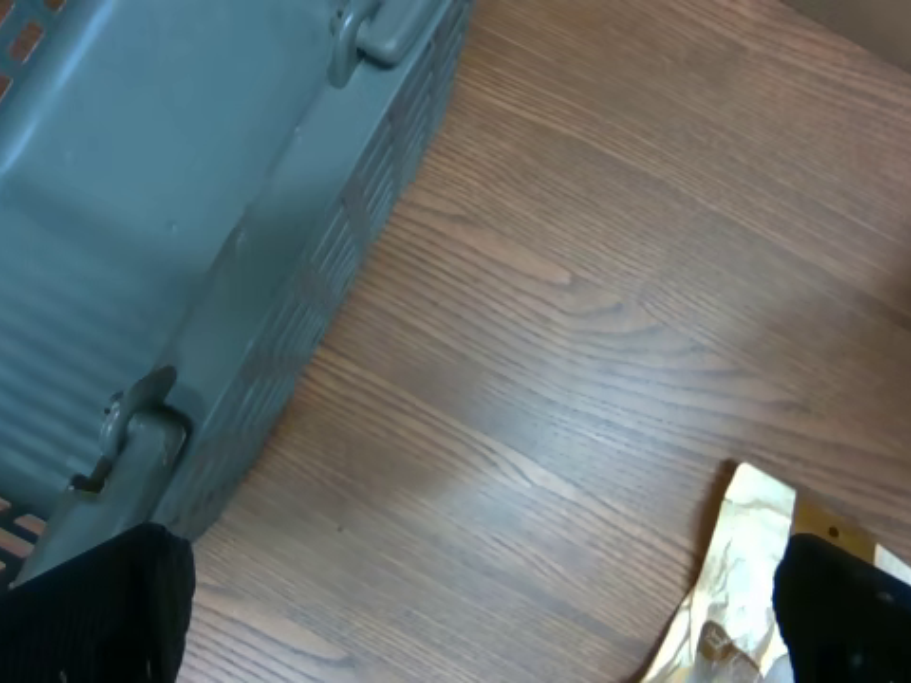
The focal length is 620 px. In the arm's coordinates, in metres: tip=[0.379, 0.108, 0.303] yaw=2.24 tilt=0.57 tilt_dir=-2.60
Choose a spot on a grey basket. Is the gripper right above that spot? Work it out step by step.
Grey basket: at (95, 247)
Spot straight below the gripper: (438, 445)
Error right in the image: about -0.222 m
Error up in the image: about 0.124 m
Image right, in the arm's axes = (cos(yaw), sin(yaw)) = (cos(2.24), sin(2.24)) = (-0.620, 0.784)
Image up, in the arm's axes = (-sin(yaw), cos(yaw)) = (-0.784, -0.620)
Move = error right * image right + error up * image up = -0.222 * (-0.620, 0.784) + 0.124 * (-0.784, -0.620) = (0.040, -0.251) m
New position = tip + move = (0.379, 0.108) + (0.040, -0.251) = (0.419, -0.143) m
Length of the move = sqrt(0.040^2 + (-0.251)^2) = 0.254 m
Lined up (within 0.02 m)? 0.254 >= 0.02, so no
